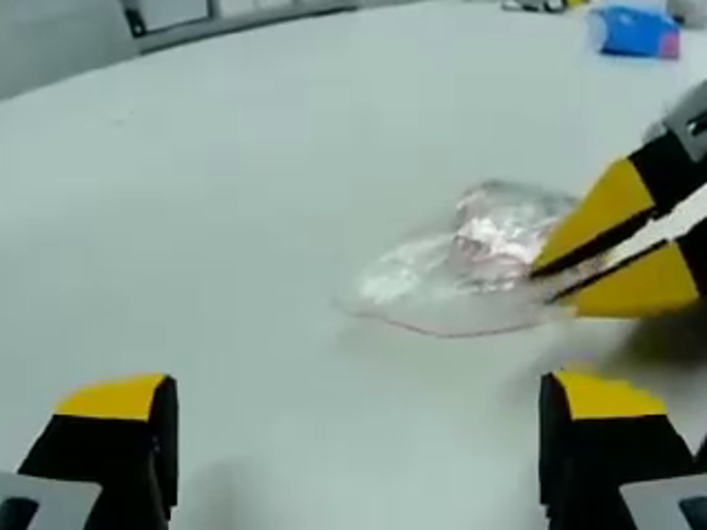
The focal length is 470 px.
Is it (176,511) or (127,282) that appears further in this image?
(127,282)

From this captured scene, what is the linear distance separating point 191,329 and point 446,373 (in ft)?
0.351

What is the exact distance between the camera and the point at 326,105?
0.441 metres

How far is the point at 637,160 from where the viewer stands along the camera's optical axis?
139 millimetres

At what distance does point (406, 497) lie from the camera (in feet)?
0.411

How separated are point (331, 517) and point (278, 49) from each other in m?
0.778

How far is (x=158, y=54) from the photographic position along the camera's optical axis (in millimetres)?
938

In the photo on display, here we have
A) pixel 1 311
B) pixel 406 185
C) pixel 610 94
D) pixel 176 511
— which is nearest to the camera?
pixel 176 511

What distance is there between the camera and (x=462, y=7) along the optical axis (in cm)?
106.4

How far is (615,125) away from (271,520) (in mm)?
365

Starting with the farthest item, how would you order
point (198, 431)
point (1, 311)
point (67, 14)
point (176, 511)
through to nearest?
point (67, 14) > point (1, 311) > point (198, 431) > point (176, 511)

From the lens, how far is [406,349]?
0.175m

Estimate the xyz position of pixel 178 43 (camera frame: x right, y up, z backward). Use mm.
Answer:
(-935, 1130, -2148)

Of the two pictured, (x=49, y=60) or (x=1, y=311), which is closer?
(x=1, y=311)

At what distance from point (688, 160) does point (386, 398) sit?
134 millimetres

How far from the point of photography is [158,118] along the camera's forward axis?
0.474 m

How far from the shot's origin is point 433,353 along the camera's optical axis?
6.77 inches

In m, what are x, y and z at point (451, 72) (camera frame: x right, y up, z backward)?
(0.115, 0.221, -0.506)

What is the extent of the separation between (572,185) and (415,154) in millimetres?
113

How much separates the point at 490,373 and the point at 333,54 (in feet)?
2.008

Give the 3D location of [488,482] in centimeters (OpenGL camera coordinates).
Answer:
(3.9, -6.6, -12.5)

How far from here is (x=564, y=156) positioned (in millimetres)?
293

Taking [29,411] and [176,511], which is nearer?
[176,511]
